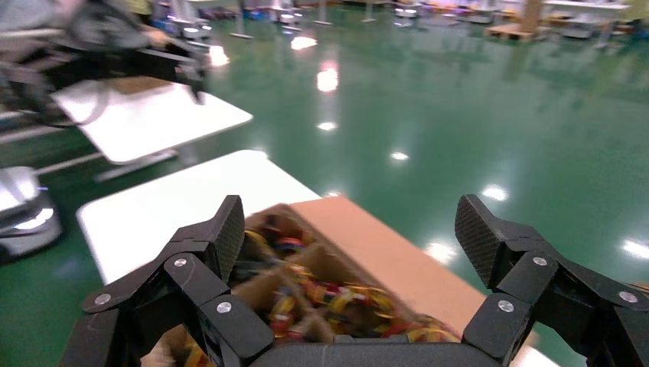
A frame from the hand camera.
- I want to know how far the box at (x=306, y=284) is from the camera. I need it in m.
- I'd estimate 0.428 m.
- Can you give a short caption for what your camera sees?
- A black gripper is held above a divided cardboard box of colourful items, with white tables and a large glossy floor beyond.
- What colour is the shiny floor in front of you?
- The floor is green.
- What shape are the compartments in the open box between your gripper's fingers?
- The compartments are roughly rectangular.
